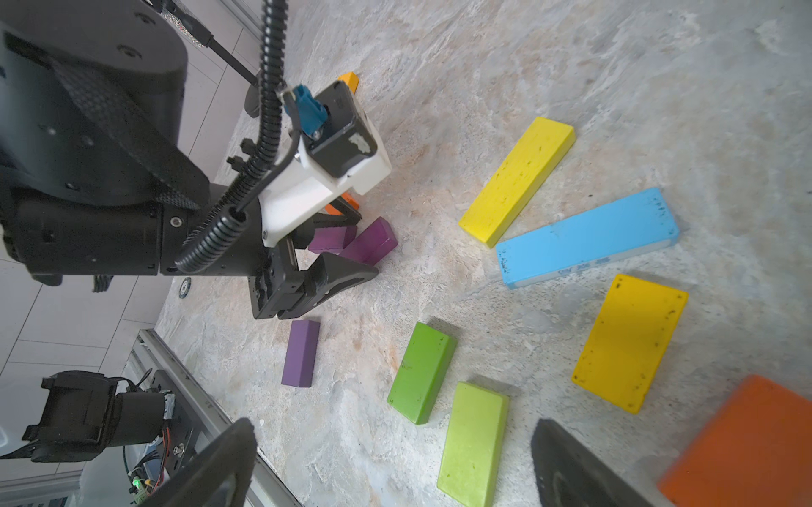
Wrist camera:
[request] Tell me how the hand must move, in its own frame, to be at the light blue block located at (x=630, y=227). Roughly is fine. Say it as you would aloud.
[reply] Right: thirteen centimetres, up: four centimetres, forward: nine centimetres
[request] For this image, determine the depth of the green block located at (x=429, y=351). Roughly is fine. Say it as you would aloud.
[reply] Twenty centimetres
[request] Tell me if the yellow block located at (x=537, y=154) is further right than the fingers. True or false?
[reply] True
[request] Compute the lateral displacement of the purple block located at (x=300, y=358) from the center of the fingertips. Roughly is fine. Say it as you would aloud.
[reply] Left: nine centimetres
